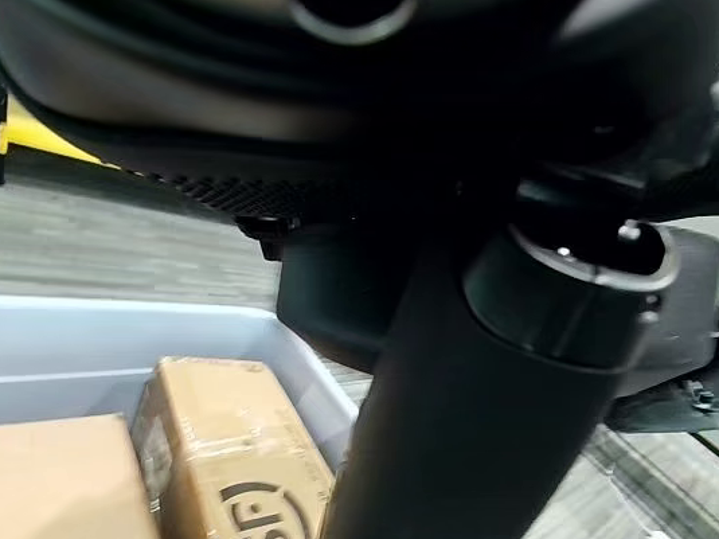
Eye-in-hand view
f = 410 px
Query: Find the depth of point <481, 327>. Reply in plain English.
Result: The distance between the lens and point <481, 327> is 6.3cm.
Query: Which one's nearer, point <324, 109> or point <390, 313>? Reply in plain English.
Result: When point <324, 109> and point <390, 313> are compared by distance to the camera, the closer is point <324, 109>.
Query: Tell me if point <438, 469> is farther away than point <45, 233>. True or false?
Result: False
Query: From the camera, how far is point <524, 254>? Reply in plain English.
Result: The camera's distance to point <524, 254> comes out to 5.9cm.
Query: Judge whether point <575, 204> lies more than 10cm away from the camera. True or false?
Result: False
